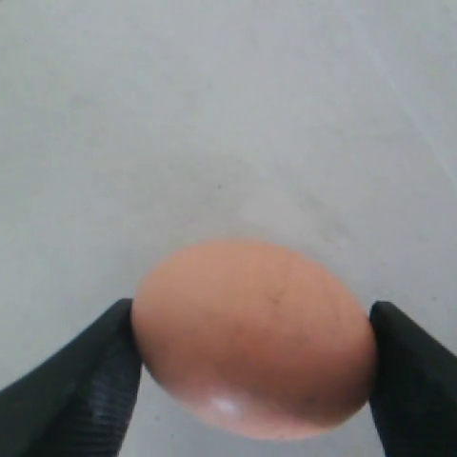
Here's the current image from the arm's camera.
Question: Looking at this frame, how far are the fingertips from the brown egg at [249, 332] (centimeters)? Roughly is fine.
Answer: 3 cm.

